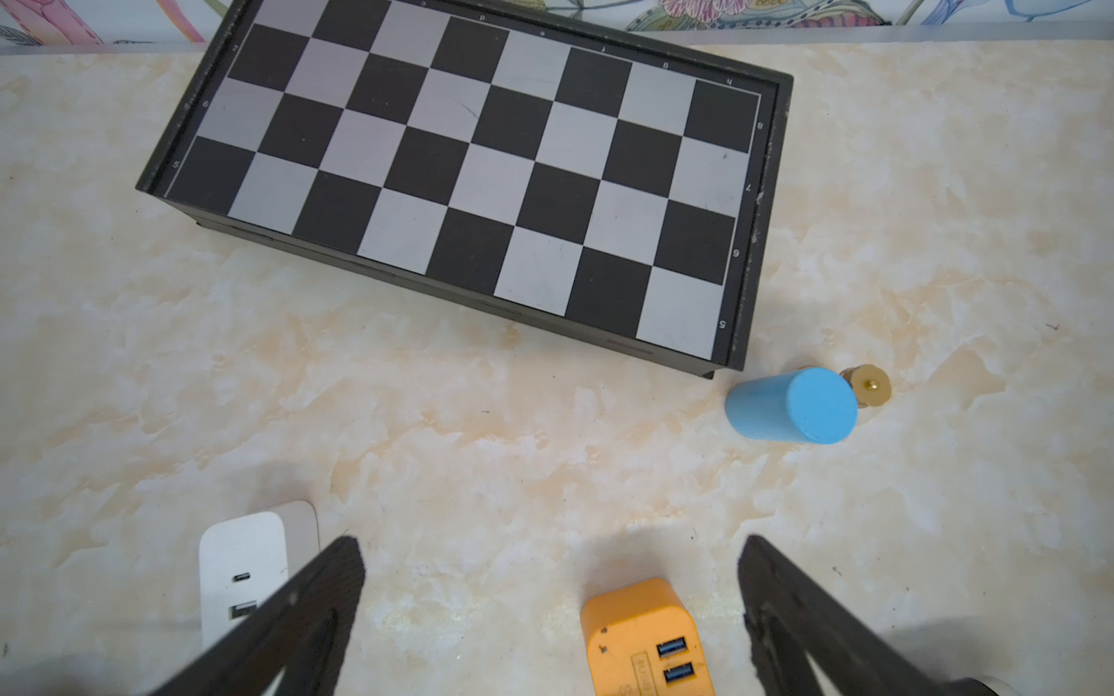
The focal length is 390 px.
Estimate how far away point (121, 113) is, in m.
0.25
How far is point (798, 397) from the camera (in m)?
0.16
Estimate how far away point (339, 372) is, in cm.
22.0
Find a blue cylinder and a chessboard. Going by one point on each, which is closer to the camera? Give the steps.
Blue cylinder: at (788, 407), depth ≈ 15.9 cm
Chessboard: at (469, 162), depth ≈ 20.4 cm
Comparison: 15.9 < 20.4
Answer: blue cylinder
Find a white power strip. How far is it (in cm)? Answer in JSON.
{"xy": [242, 566], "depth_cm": 17.8}
